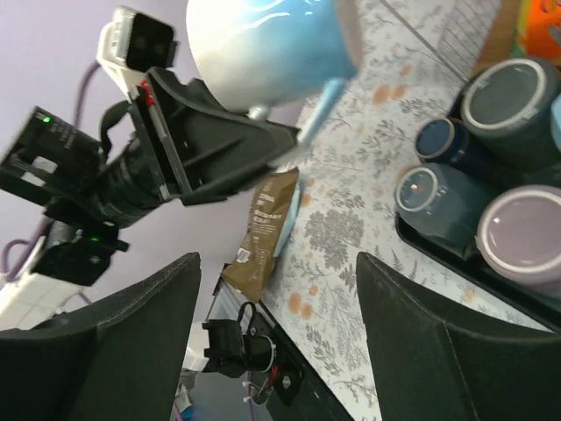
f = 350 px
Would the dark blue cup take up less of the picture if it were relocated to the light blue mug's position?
No

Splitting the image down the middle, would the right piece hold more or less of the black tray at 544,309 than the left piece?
More

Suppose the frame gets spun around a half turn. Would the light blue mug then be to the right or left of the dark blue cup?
Right

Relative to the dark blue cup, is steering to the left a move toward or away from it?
Away from

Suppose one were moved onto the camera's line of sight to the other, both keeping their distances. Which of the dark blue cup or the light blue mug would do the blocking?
The light blue mug

